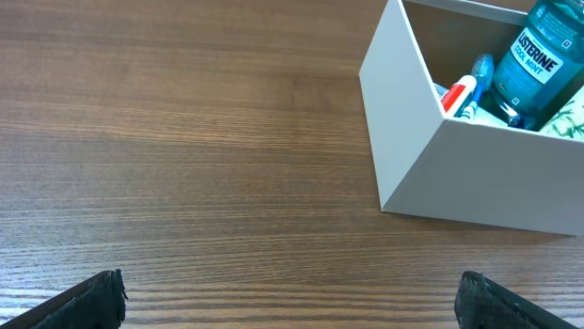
Is it the case that the spot at pixel column 158, row 322 lies farther from the camera than the spot at pixel column 96, row 25? (Y/N) N
Which is at less depth: the spot at pixel column 420, row 281 or the spot at pixel column 247, row 102? the spot at pixel column 420, row 281
what depth is the spot at pixel column 473, row 176 at
Round it. Write numbers in words. twenty-four centimetres
